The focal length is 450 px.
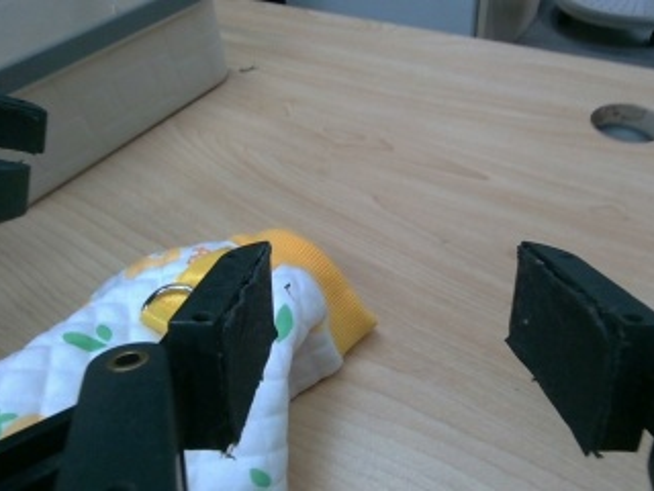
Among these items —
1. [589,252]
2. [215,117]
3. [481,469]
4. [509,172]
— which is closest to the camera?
[481,469]

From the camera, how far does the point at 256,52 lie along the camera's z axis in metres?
0.46

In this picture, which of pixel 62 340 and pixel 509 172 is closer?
pixel 62 340

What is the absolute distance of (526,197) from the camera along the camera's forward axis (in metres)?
0.27

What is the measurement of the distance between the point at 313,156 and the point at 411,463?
0.22m

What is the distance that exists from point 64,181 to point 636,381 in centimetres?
37.4

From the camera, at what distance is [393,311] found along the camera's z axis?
0.743ft

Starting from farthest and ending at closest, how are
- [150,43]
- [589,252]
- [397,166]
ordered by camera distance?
[150,43]
[397,166]
[589,252]

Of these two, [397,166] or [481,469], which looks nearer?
[481,469]

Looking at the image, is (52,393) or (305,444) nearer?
(52,393)

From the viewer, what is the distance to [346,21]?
48.5 cm

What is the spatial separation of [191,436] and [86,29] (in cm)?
32.3

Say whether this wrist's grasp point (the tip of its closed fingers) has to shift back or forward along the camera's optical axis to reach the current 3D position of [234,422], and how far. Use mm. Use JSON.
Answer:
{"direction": "back", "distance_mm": 38}

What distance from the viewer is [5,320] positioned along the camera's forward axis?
0.26 m

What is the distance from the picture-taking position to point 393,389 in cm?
19.9

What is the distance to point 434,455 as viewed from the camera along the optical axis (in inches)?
6.99

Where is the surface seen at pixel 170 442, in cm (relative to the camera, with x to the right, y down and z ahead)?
(-1.8, 2.3, 5.3)

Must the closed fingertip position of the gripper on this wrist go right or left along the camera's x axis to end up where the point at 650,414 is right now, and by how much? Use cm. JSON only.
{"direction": "right", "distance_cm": 3.4}

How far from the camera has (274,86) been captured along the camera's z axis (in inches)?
15.86

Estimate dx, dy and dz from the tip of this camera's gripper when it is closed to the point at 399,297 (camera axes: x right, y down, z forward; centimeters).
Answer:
(2.2, 2.1, 12.0)

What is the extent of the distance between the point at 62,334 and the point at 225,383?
0.381 ft

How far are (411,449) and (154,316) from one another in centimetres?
11.5

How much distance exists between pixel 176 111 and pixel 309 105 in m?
0.12

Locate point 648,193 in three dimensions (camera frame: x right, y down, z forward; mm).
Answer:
(194, -32, 254)

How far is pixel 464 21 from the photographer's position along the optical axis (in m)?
1.30

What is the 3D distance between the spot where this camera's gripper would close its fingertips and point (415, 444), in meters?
0.10

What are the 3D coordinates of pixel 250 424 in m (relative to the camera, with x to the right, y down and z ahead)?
(-0.024, 0.058, 0.146)
